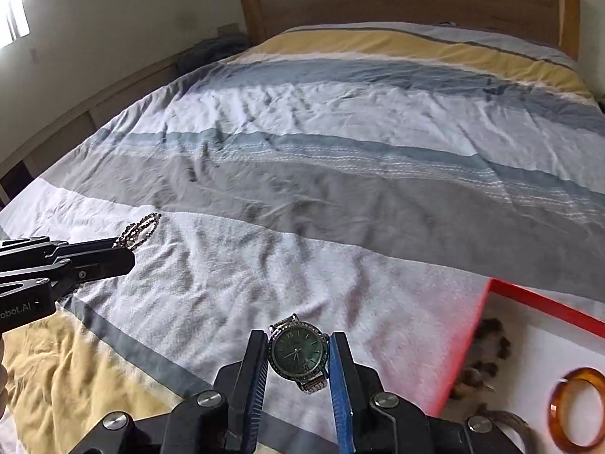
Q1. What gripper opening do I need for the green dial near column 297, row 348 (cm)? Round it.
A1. 2 centimetres

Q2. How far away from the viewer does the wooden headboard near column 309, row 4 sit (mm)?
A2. 1250 millimetres

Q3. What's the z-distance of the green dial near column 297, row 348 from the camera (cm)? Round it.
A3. 11 centimetres

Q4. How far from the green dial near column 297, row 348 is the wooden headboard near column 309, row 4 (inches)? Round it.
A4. 71 inches

